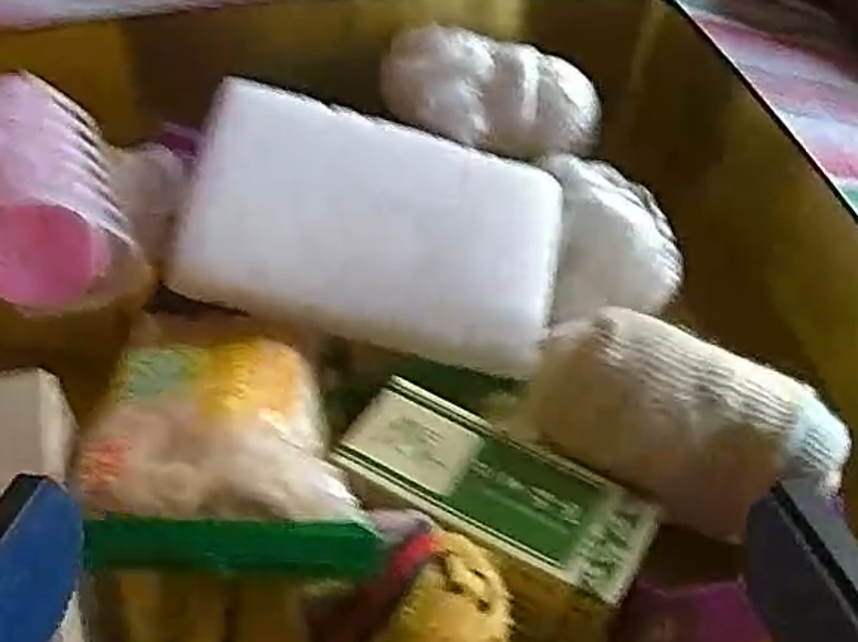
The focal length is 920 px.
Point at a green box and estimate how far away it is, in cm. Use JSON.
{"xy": [504, 491], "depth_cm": 19.4}
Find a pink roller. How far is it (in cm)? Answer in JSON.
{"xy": [36, 193], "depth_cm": 19.5}
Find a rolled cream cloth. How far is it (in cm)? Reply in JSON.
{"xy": [683, 401], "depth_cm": 19.6}
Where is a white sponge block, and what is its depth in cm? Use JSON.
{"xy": [371, 231], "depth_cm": 22.8}
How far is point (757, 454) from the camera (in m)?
0.19
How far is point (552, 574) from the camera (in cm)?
18.0
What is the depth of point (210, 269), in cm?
21.6
